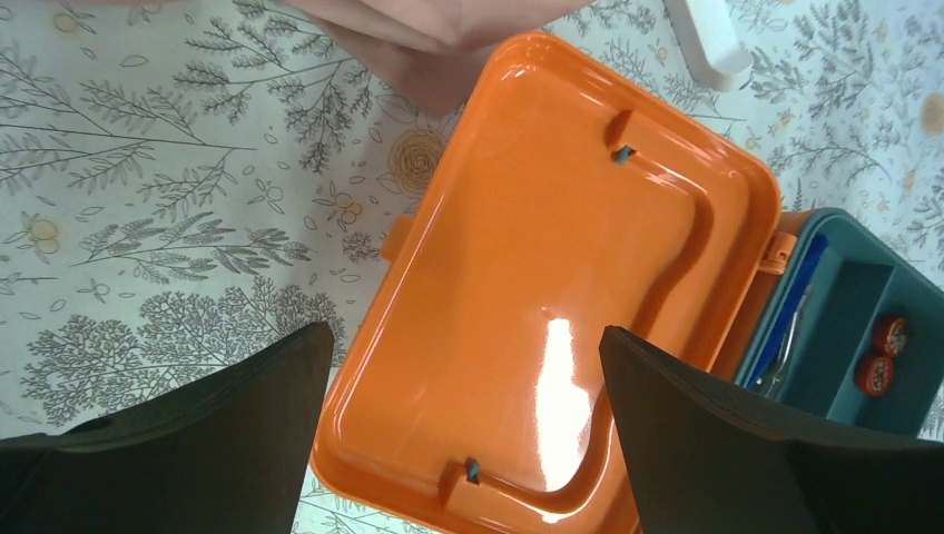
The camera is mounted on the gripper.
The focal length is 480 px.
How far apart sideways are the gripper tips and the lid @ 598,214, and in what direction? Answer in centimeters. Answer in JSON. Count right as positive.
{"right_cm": 6.3}
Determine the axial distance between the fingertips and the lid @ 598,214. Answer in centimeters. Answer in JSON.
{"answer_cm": 9.1}
